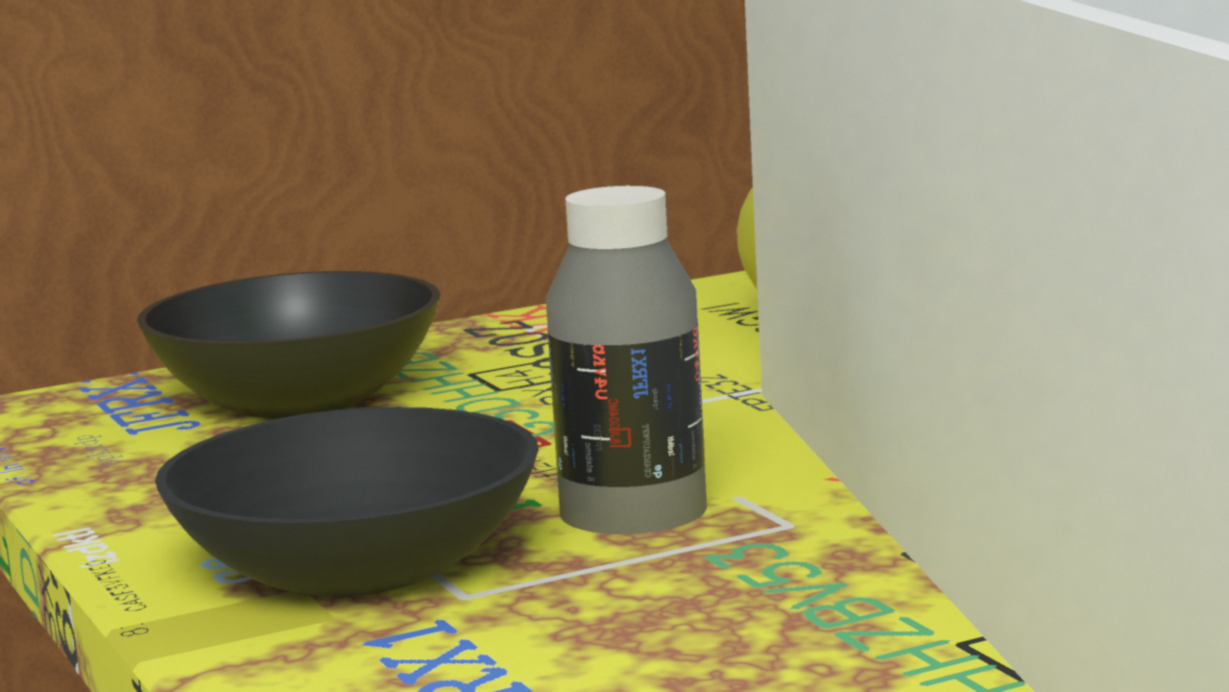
Which of the point at column 41, row 503 and the bowl near column 291, row 314 is the camera farther from? Reply in plain English. -> In terms of distance to the camera, between the point at column 41, row 503 and the bowl near column 291, row 314 the larger belongs to the bowl near column 291, row 314.
Looking at this photo, what's the depth of the point at column 1028, row 64? Report lengths in centimetres. Reply in plain English. -> The distance between the lens and the point at column 1028, row 64 is 54.8 cm.
Camera-to-bottle near column 625, row 369 range? Report lengths in centimetres. Reply in plain English. -> In camera coordinates, the bottle near column 625, row 369 has a depth of 70.8 cm.
Say the depth of the point at column 0, row 449. Report lengths in centimetres. Reply in plain English. -> Along the camera's viewing axis, the point at column 0, row 449 is 85.0 cm out.
Estimate how far from the lens the point at column 298, row 460 is. Report lengths in centimetres. Reply in plain English. -> The point at column 298, row 460 appears at a camera distance of 74.3 cm.
